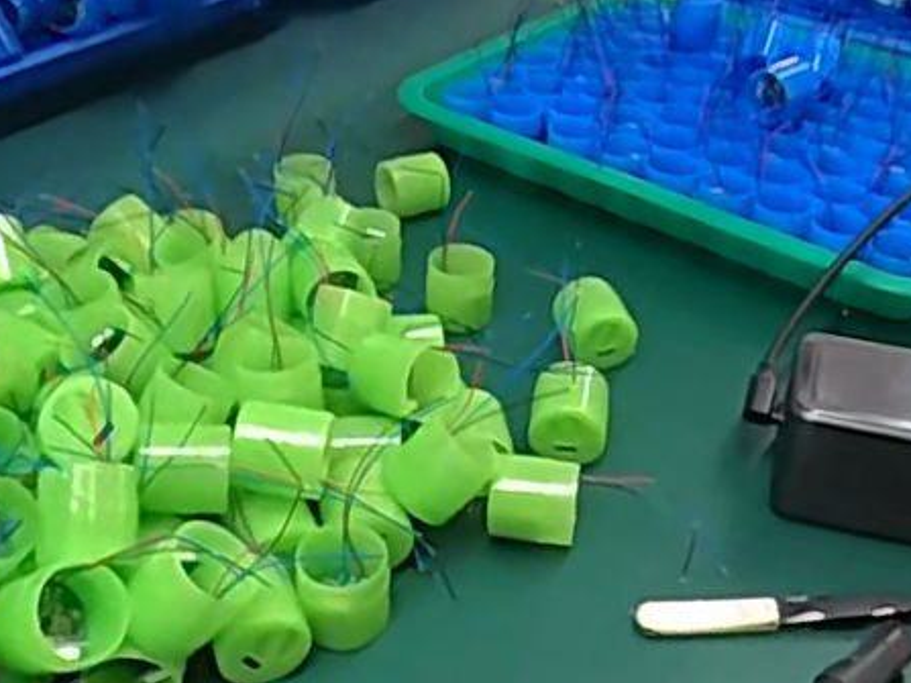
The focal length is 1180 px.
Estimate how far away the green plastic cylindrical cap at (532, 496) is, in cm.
40.8
